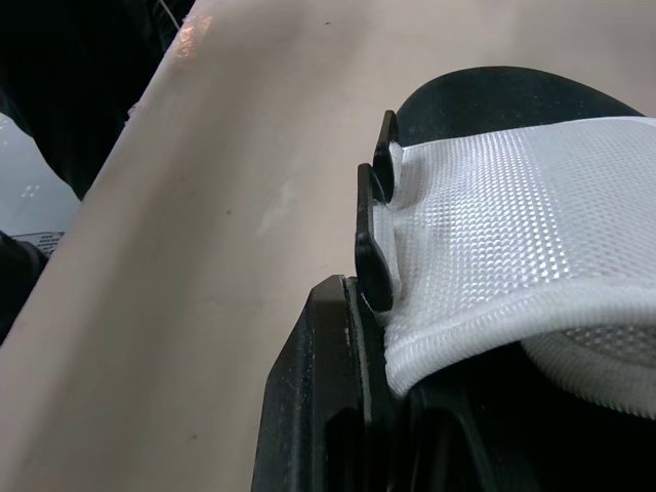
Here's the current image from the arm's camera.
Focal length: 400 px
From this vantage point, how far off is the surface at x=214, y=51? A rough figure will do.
The camera is 25 cm from the surface at x=214, y=51.

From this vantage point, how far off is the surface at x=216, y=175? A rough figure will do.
The camera is 19 cm from the surface at x=216, y=175.

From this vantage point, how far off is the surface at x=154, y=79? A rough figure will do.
The camera is 25 cm from the surface at x=154, y=79.

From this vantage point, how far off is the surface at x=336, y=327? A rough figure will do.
The camera is 6 cm from the surface at x=336, y=327.

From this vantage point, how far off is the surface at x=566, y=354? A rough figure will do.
The camera is 6 cm from the surface at x=566, y=354.

